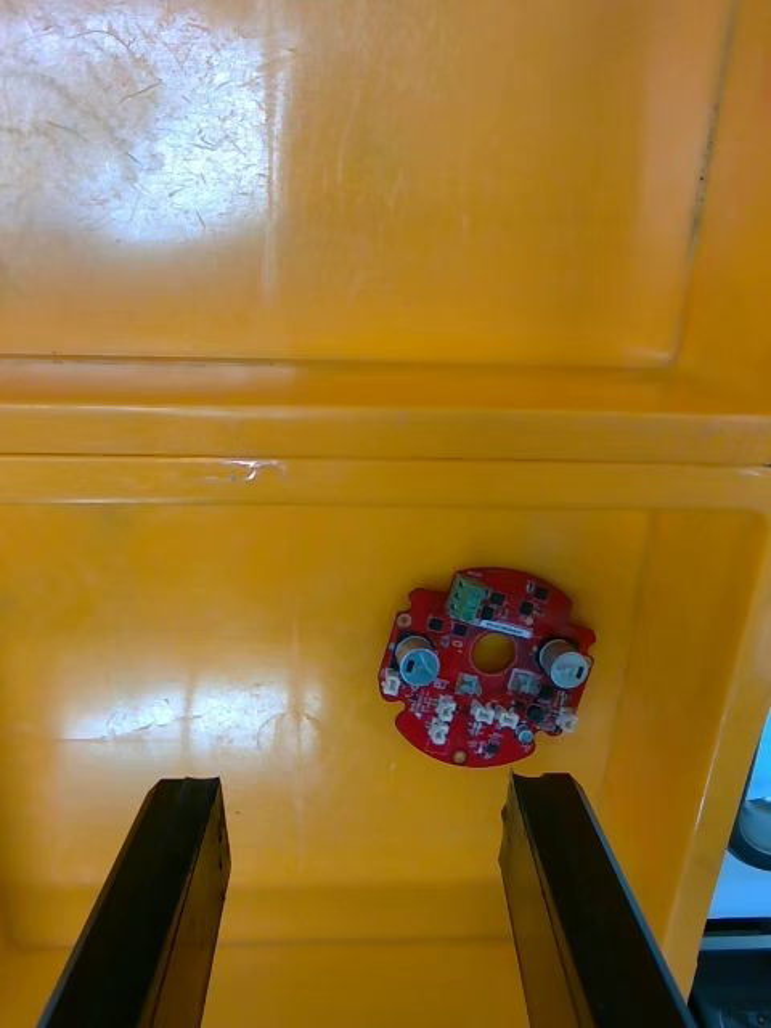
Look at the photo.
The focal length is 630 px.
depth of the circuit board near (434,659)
About 252 mm
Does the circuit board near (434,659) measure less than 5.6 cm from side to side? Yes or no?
No
